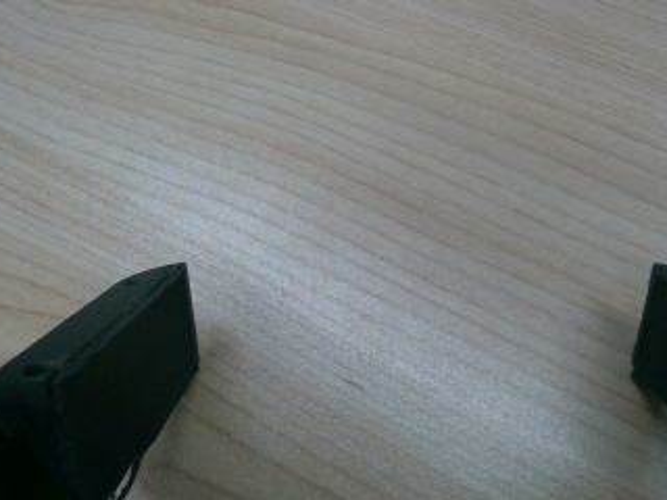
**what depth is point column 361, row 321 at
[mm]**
101 mm

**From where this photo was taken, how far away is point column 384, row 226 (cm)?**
11.1 cm

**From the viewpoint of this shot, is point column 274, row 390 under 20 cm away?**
Yes

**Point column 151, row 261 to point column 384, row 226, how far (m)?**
0.057 m

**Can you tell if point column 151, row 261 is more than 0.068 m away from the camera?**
Yes

